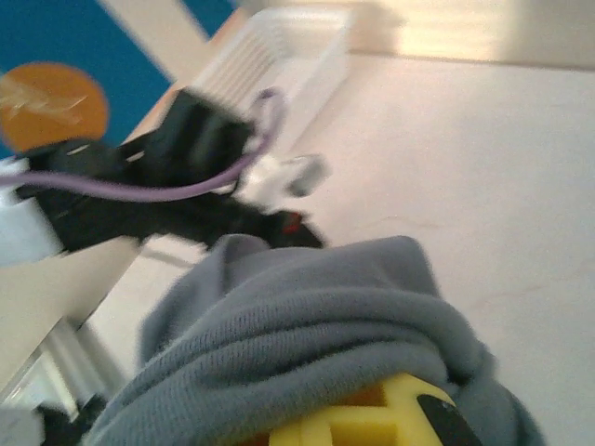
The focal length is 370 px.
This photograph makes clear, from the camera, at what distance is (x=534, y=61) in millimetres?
506

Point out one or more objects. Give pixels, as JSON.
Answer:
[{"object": "t-shirt", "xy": [316, 325]}]

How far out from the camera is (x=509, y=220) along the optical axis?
16.75 inches

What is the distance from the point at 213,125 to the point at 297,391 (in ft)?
0.80

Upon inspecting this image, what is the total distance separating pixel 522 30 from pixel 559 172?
204mm

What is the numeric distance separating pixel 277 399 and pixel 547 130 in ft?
1.74

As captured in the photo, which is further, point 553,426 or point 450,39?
point 450,39

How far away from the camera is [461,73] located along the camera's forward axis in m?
0.56

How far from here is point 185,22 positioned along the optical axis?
67.3cm

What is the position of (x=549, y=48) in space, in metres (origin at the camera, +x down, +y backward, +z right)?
(-0.231, -0.479, 0.336)

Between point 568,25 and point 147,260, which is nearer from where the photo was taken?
point 568,25

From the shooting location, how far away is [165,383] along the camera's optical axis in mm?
64

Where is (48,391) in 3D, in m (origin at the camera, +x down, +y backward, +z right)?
(0.289, -0.619, -0.423)

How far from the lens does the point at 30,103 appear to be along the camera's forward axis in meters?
0.55

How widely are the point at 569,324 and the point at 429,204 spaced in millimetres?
200

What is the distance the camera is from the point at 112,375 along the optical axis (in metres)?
0.58

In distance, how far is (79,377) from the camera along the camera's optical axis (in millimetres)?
603
